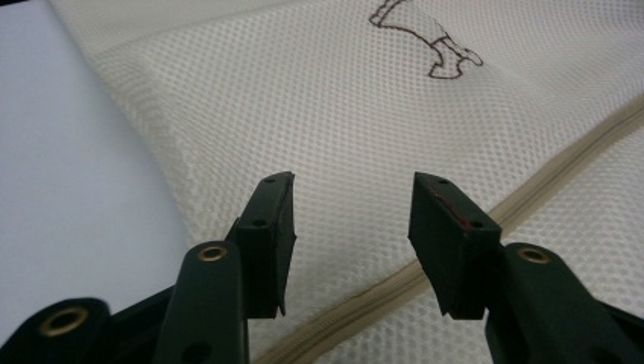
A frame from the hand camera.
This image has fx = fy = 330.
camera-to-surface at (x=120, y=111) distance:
187 mm
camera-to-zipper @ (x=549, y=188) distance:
160 mm
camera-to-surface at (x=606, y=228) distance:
145 mm
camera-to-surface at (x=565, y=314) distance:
52 mm
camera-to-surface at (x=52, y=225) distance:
144 mm
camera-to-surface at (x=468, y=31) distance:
245 mm
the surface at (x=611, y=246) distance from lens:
132 mm
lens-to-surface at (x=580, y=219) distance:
147 mm
